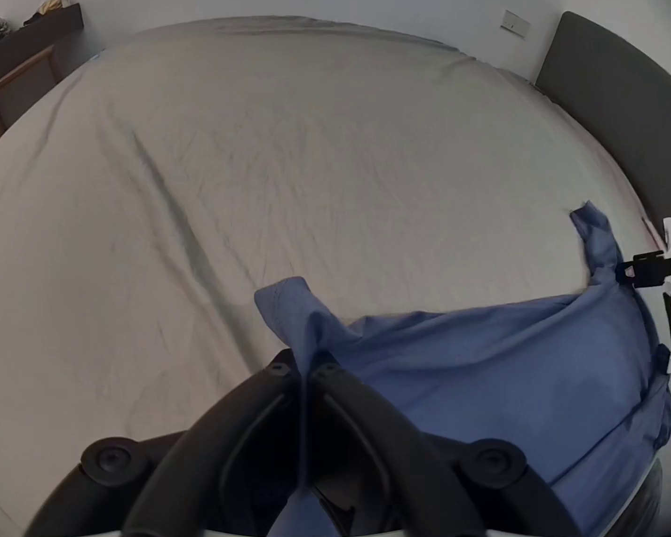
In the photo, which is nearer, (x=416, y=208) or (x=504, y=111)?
(x=416, y=208)

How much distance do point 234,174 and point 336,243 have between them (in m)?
0.131

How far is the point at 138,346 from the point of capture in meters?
0.157

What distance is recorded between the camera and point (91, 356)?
14.1 centimetres

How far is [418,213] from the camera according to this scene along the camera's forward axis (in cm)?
27.1

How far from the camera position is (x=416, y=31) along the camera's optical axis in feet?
2.610

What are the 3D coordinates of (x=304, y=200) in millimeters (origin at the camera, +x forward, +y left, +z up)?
(252, 30, 65)

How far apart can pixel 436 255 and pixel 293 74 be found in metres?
0.416

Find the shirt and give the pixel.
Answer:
[489, 371]

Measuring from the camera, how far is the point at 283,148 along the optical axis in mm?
286

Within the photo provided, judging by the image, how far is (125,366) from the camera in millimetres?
148

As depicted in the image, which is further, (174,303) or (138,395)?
(174,303)

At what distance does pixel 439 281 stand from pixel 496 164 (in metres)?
0.272

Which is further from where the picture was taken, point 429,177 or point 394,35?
point 394,35

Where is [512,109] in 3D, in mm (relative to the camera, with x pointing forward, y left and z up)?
(549, -506, 410)

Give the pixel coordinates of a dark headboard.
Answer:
[636, 136]

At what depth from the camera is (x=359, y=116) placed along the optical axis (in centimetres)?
35.1

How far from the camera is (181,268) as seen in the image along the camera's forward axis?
0.194m

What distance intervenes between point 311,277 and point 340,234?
0.052 metres
